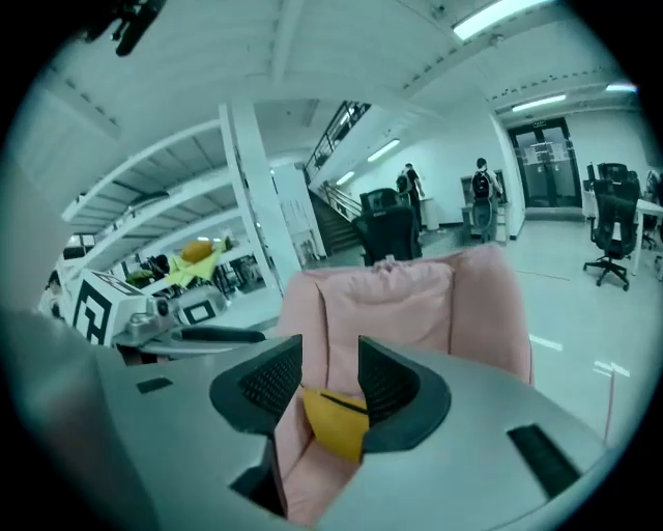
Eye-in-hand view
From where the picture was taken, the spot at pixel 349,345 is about 16.8 in away.
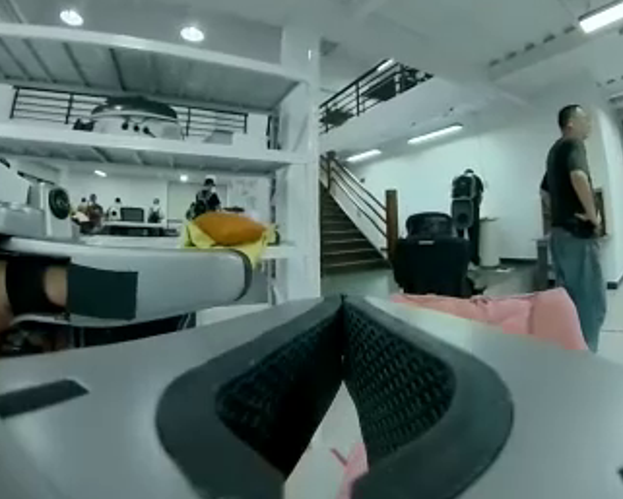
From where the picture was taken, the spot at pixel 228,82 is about 52.6 in away.
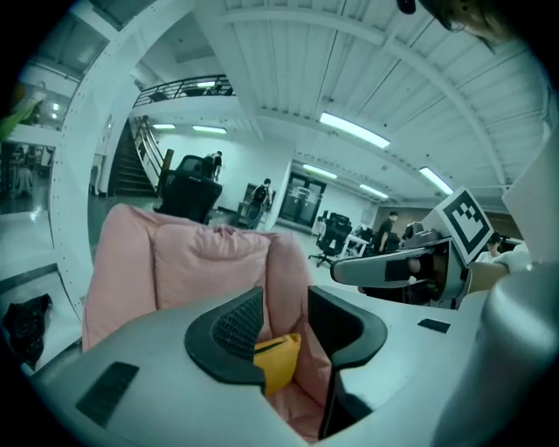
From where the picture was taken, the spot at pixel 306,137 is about 119.9 in away.
